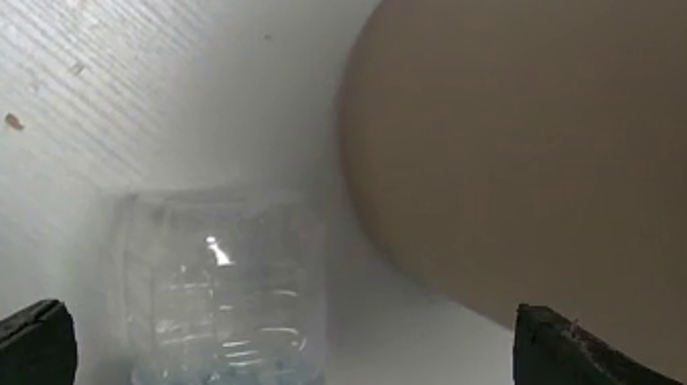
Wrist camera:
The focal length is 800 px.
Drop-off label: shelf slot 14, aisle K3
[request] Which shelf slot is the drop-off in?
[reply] It goes in shelf slot 14.
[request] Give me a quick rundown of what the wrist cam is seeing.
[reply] A clear, ridged plastic container with a bluish tint at the bottom edge of the frame sits on a pale, streaky surface. A big, smooth brown rounded object fills much of the right side. Dark gripper tips poke in at the lower left and lower right.
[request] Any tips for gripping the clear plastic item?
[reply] Close slowly and squeeze lightly, since it looks like thin plastic that could crumple.
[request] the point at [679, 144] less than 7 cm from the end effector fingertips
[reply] no
